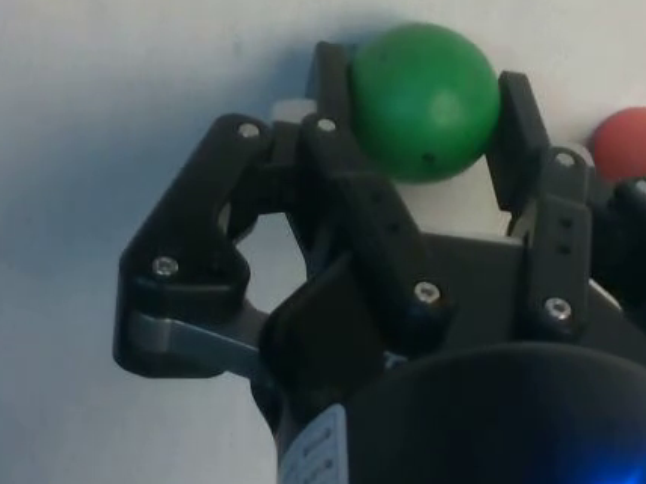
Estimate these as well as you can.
Looking through the camera, the ball seen at (424, 98) is about 9 inches away.
In camera coordinates, the point at (501, 269) has a depth of 6 inches.
The camera depth at the point at (86, 314) is 12 inches.
